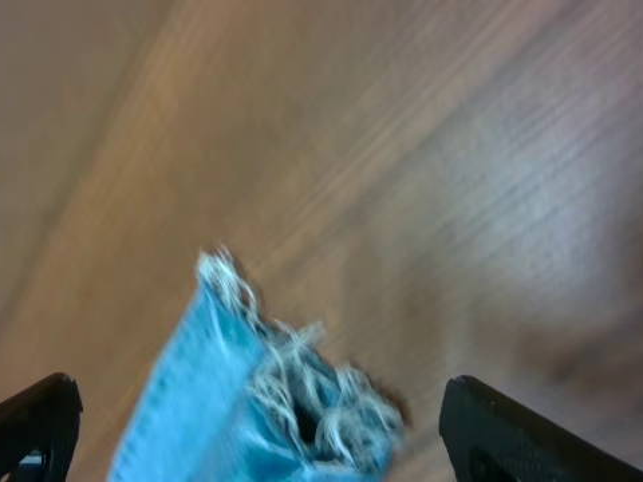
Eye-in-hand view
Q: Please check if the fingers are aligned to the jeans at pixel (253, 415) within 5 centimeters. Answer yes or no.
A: no
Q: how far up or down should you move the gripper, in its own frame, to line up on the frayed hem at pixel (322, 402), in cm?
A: 7.9 centimeters down
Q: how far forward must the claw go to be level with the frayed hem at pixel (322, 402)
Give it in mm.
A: approx. 77 millimeters
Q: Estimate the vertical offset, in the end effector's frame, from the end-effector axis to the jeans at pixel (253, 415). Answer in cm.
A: 10.3 centimeters down
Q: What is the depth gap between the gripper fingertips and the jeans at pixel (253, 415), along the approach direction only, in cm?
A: approx. 9.2 centimeters
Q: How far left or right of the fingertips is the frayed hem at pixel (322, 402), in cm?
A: 2.8 centimeters to the right
